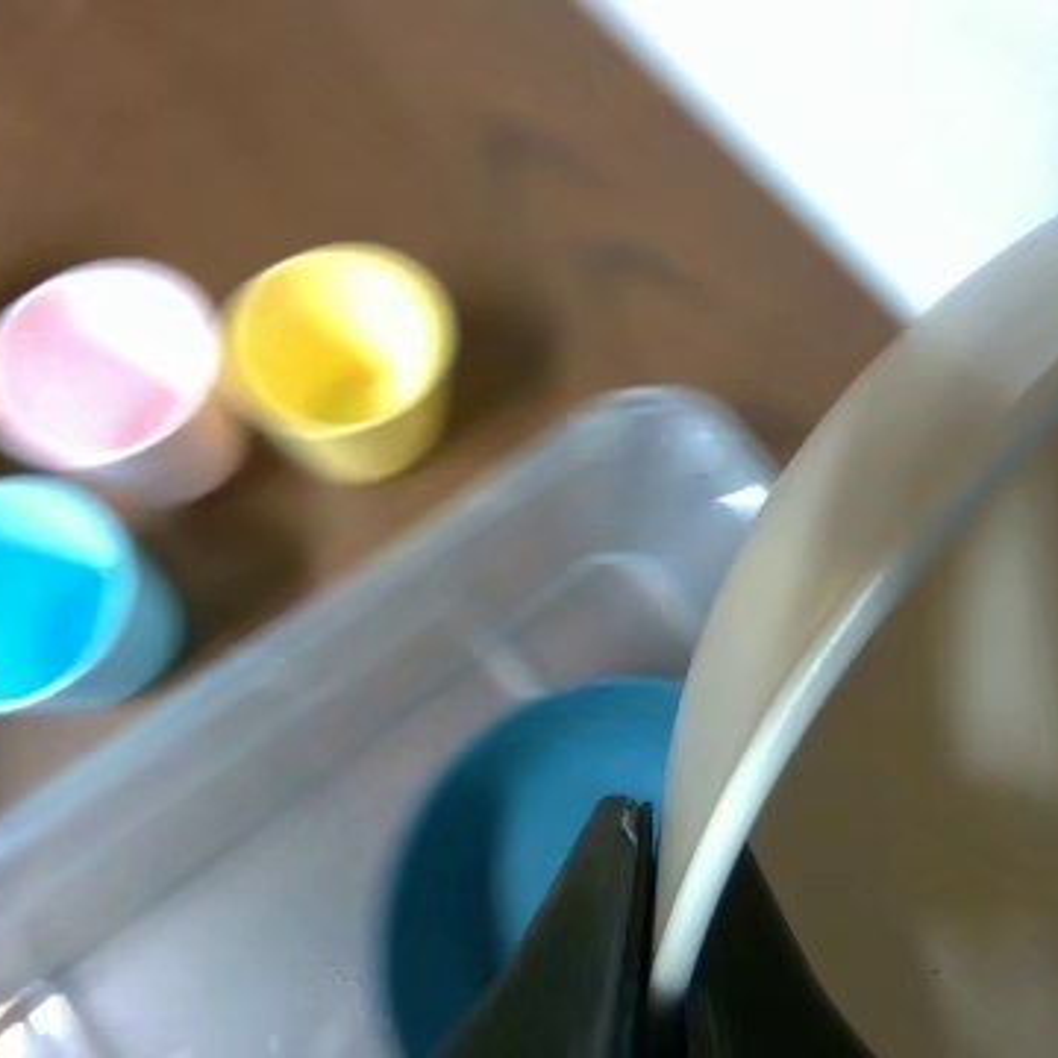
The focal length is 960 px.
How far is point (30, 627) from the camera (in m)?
0.349
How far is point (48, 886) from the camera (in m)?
0.280
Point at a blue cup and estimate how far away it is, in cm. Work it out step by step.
Location: (24, 615)
Edge pixels: (9, 477), (27, 708)
Apparent span = sqrt((27 - 9)^2 + (708 - 477)^2) = 232 px
Real span: about 8.2 cm
Depth = focal length * real span / apparent span = 960 * 8.2 / 232 = 33.9 cm
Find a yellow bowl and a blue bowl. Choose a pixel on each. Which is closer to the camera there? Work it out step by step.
Yellow bowl: pixel (339, 321), depth: about 40.4 cm
Blue bowl: pixel (574, 750), depth: about 32.1 cm
Depths: 32.1 < 40.4
Closer to the camera: blue bowl
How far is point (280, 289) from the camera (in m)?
0.383
